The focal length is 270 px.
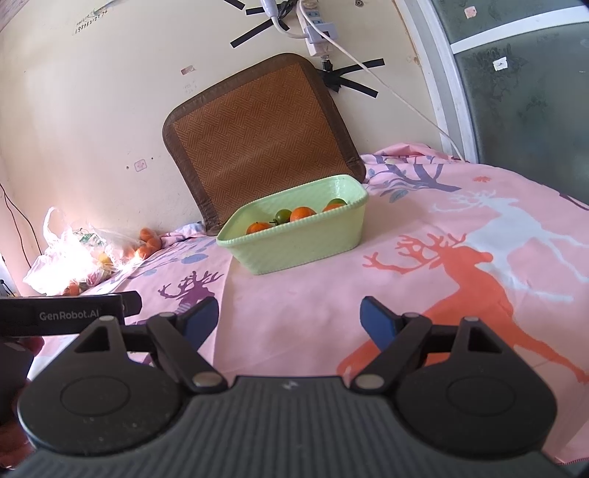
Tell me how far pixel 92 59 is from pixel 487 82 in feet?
3.011

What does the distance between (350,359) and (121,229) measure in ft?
2.244

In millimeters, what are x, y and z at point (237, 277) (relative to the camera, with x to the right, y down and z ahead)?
(-56, 47, 303)

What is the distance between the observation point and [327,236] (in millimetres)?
265

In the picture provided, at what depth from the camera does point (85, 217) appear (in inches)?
24.35

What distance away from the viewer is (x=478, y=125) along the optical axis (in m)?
0.451

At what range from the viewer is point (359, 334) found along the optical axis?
17.5 cm

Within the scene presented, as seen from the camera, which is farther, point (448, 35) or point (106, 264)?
point (106, 264)

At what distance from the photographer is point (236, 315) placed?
0.238 metres

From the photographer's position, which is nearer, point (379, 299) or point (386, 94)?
point (379, 299)

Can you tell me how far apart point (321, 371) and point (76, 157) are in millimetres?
778

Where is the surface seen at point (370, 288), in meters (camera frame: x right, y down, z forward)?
(0.067, 0.043, 0.214)

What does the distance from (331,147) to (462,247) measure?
41.6 cm

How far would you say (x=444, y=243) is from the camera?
226 mm

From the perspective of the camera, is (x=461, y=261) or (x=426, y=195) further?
(x=426, y=195)

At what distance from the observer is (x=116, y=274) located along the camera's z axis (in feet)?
1.706

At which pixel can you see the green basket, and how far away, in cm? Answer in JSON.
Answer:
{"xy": [295, 250], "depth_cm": 27.4}

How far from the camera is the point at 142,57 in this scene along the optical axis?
49.3 centimetres
